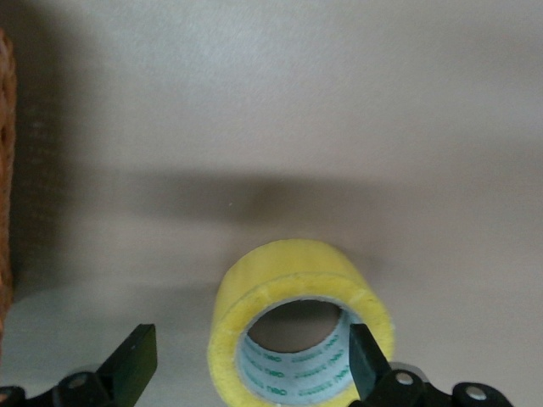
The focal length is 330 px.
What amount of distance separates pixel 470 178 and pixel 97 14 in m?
0.249

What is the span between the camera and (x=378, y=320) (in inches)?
7.67

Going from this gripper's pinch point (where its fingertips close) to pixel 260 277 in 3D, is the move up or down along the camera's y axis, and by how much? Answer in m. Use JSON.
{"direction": "up", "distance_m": 0.022}

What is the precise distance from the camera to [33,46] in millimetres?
172

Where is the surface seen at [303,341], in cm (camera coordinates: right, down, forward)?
(2.2, 10.1, 24.8)

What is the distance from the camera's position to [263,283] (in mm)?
180

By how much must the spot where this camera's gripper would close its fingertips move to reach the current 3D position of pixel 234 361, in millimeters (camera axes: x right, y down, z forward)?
(-13, 28, 26)

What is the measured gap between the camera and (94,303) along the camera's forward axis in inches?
8.53

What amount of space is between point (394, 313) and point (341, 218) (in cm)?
9.0

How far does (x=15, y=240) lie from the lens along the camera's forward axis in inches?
7.81

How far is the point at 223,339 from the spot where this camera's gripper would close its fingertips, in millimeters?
30

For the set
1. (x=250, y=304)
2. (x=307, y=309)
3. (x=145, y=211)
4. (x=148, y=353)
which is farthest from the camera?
(x=307, y=309)

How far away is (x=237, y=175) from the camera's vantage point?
0.684 feet

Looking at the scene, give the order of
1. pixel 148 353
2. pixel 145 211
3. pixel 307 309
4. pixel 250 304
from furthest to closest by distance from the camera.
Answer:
pixel 307 309
pixel 145 211
pixel 250 304
pixel 148 353

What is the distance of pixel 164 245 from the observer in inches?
8.43

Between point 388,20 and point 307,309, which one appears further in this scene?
point 307,309

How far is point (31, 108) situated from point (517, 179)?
0.311 meters

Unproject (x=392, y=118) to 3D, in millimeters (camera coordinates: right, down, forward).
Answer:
(75, -57, 208)

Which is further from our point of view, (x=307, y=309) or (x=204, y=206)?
(x=307, y=309)

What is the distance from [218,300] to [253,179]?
80mm

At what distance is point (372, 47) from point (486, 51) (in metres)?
0.074

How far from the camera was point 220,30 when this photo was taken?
0.184m

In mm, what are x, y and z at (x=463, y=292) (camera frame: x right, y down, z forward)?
(146, 65, 251)

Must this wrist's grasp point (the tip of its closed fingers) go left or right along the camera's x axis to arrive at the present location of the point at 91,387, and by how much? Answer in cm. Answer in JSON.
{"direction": "left", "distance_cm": 4.6}

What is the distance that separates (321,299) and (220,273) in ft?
0.247

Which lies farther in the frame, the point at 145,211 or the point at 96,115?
the point at 145,211

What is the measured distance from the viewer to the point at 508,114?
21.6 centimetres
